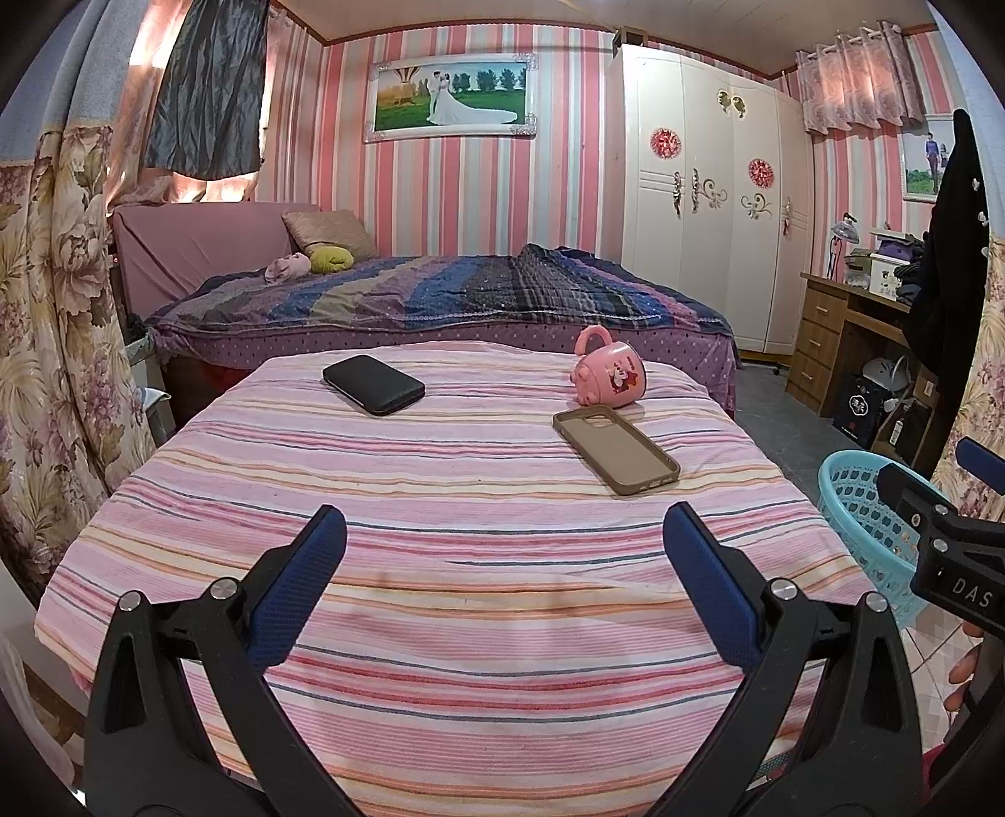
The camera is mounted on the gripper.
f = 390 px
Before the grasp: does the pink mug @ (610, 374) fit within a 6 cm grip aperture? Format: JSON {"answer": false}
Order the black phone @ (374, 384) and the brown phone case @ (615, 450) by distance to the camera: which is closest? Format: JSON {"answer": "brown phone case"}
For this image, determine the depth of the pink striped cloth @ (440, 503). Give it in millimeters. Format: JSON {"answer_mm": 307}
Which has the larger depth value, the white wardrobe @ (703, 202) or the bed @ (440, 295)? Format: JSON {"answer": "white wardrobe"}
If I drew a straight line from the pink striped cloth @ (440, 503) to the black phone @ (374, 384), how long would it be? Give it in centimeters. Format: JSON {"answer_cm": 24.0}
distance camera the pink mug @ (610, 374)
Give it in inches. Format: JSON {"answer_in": 17.5}
